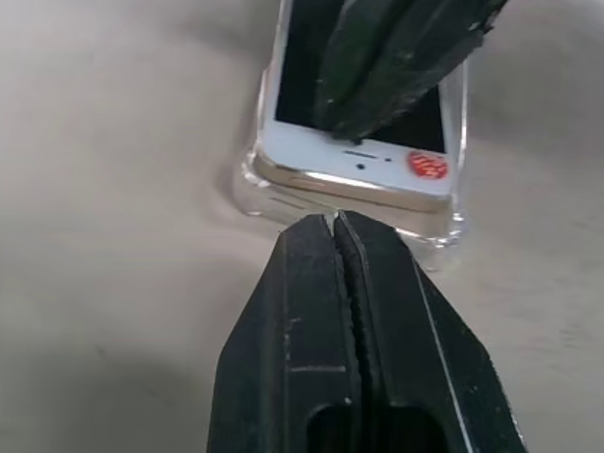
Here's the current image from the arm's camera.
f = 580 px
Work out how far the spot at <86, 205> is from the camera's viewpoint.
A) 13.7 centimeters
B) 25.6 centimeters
A) 13.7 centimeters

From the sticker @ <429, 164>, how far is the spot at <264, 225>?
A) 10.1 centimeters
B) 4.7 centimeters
B) 4.7 centimeters

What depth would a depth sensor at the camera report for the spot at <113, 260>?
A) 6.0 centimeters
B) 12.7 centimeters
B) 12.7 centimeters

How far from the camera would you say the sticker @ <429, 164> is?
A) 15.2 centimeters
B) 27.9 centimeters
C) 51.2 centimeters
A) 15.2 centimeters

